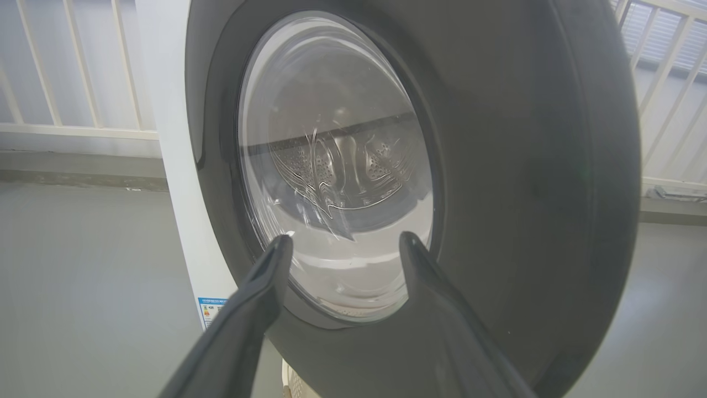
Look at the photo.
Of the point at 641,61 and the point at 63,317, nearest the camera position is the point at 63,317.
Of the point at 98,341 and the point at 119,219, the one with the larger depth is the point at 119,219.
The point at 61,94 sits 39 inches from the camera.
Seen from the camera, the point at 90,234 lies at a depth of 33 inches.
